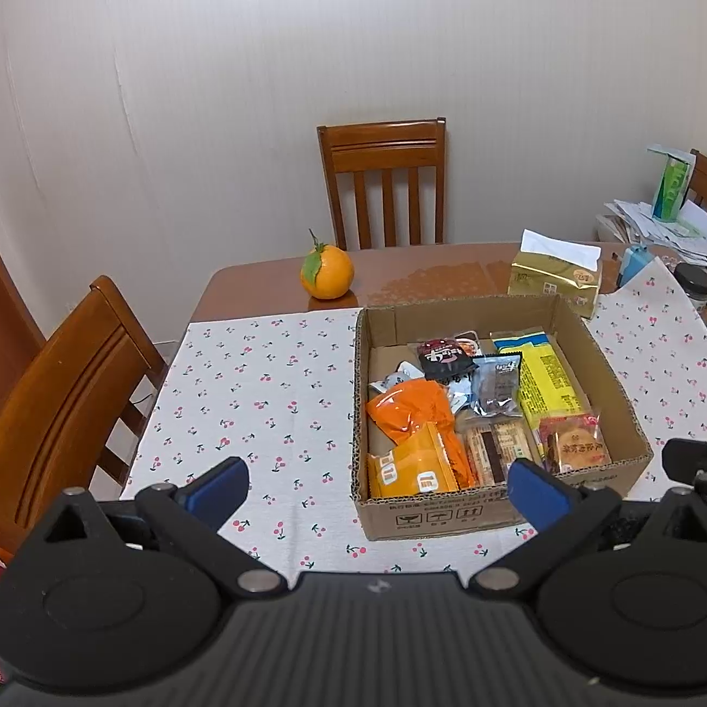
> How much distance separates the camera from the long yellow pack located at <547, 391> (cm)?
Somewhere near 39 cm.
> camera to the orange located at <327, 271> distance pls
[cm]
Approximately 56 cm.
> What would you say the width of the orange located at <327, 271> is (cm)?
7 cm
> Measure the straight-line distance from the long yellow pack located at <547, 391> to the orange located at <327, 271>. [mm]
About 336 mm apart.
